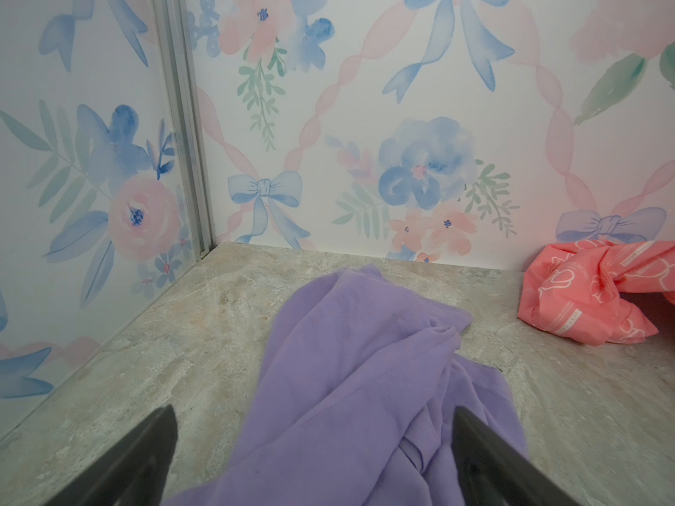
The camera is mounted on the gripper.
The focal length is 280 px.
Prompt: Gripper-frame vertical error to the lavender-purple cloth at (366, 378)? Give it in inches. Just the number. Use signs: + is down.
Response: +3.1

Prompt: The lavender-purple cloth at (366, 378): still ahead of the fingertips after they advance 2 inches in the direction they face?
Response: Yes

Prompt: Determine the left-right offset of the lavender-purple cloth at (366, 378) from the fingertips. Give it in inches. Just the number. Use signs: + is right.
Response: +1.7

